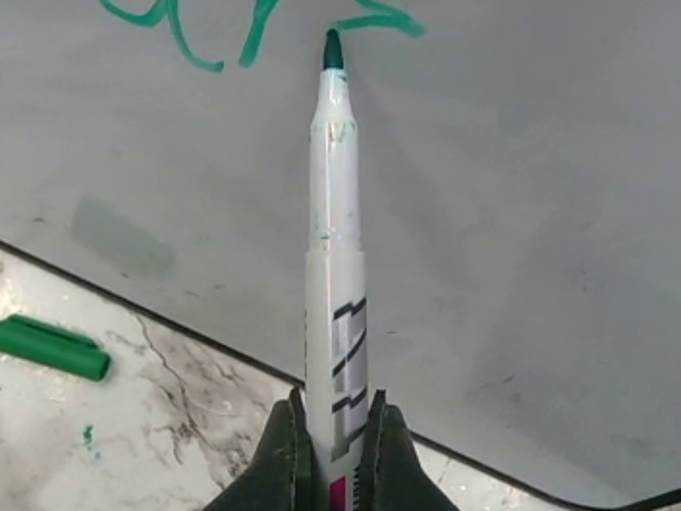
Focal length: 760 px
Compared to the green-tipped marker at (330,224), how much farther from the lens is the green cap at (47,349)?
[1] 1.9 inches
[2] 2.8 inches
[3] 5.9 inches
[4] 4.1 inches
=> 3
What distance separates the spot at pixel (168,328) from the camera?
[1] 17.1 inches
[2] 40.6 inches
[3] 11.1 inches
[4] 26.3 inches
=> 3
Estimate the distance from the camera to the spot at pixel (608,382).
[1] 2.4 inches
[2] 7.4 inches
[3] 12.9 inches
[4] 4.2 inches
=> 2
Where along the depth axis is the spot at pixel (161,384), counting from the camera?
[1] 6.7 inches
[2] 10.9 inches
=> 2
If I drew a straight line from the spot at pixel (168,328) to the green-tipped marker at (330,224), how long would it be?
[1] 4.5 inches
[2] 6.9 inches
=> 2
What's the camera depth reading for the spot at pixel (330,330)?
[1] 4.7 inches
[2] 10.7 inches
[3] 7.1 inches
=> 1
How much farther than the spot at pixel (325,400) is the spot at pixel (188,340) from the camera?
[1] 12.7 inches
[2] 6.4 inches
=> 2
